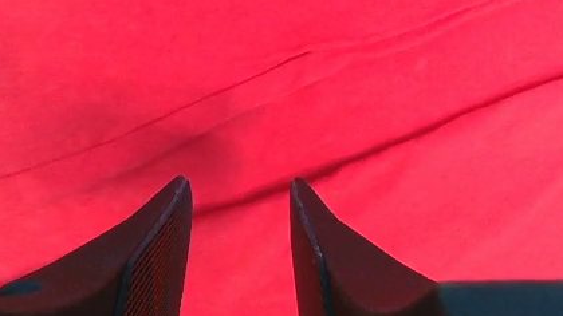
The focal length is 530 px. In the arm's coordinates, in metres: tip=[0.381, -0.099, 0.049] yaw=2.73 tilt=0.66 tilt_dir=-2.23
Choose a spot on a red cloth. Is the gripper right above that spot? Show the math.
Red cloth: pixel (406, 3)
Going straight down, the gripper lands at: (223, 159)
Error right in the picture ~ 0.060 m
Error up in the picture ~ 0.051 m
Picture right, in the arm's axes = (cos(yaw), sin(yaw)) = (cos(2.73), sin(2.73)) = (-0.916, 0.400)
Picture up, in the arm's axes = (-sin(yaw), cos(yaw)) = (-0.400, -0.916)
Move = error right * picture right + error up * picture up = 0.060 * (-0.916, 0.400) + 0.051 * (-0.400, -0.916) = (-0.075, -0.023) m
New position = tip + move = (0.381, -0.099) + (-0.075, -0.023) = (0.306, -0.122) m
Length of the move = sqrt((-0.075)**2 + (-0.023)**2) = 0.078 m
Lined up (within 0.02 m)? 0.078 >= 0.02, so no
